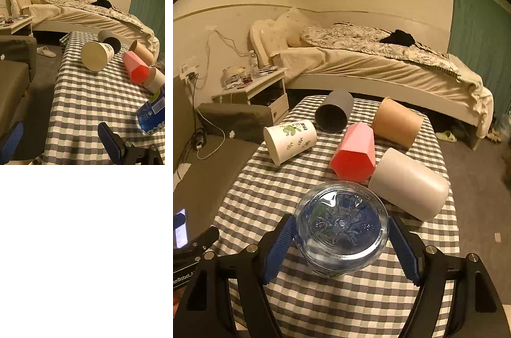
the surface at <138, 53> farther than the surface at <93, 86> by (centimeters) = 10
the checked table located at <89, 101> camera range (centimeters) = 19
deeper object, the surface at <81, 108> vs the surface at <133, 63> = surface at <133, 63>
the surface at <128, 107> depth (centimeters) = 20
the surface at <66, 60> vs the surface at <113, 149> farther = surface at <66, 60>
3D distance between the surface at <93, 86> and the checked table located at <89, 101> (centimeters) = 4
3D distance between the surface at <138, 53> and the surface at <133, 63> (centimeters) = 11
